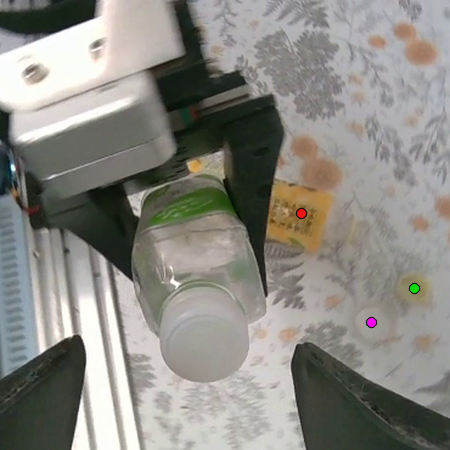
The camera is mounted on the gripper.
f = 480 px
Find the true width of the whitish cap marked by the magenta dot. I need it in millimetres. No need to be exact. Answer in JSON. {"value_mm": 42}
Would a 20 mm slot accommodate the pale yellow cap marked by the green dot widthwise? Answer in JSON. {"value": false}
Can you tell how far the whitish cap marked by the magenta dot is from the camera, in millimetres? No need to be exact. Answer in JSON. {"value_mm": 482}
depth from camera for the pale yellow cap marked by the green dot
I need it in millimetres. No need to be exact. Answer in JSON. {"value_mm": 490}
